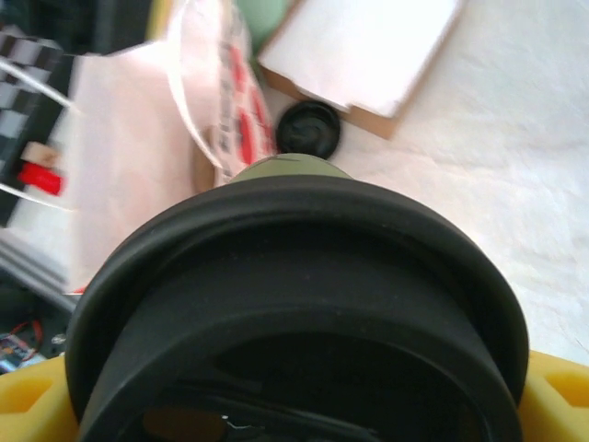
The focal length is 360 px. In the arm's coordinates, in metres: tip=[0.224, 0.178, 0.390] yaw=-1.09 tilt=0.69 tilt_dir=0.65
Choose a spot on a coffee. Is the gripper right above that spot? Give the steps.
Coffee: pixel (294, 277)
Spot straight below the gripper: (296, 358)
Gap right in the picture ~ 0.007 m
Gap up in the picture ~ 0.017 m
Picture right, in the arm's axes = (cos(yaw), sin(yaw)) = (cos(-1.09), sin(-1.09)) = (0.462, -0.887)
Picture up, in the arm's axes = (-sin(yaw), cos(yaw)) = (0.887, 0.462)
Move = gap right * picture right + gap up * picture up = 0.007 * (0.462, -0.887) + 0.017 * (0.887, 0.462) = (0.018, 0.002) m
Goal = tip + move = (0.224, 0.178) + (0.018, 0.002) = (0.242, 0.180) m
Length of the move = sqrt(0.018**2 + 0.002**2) = 0.018 m
Lined up (within 0.02 m)? 0.018 < 0.02, so yes
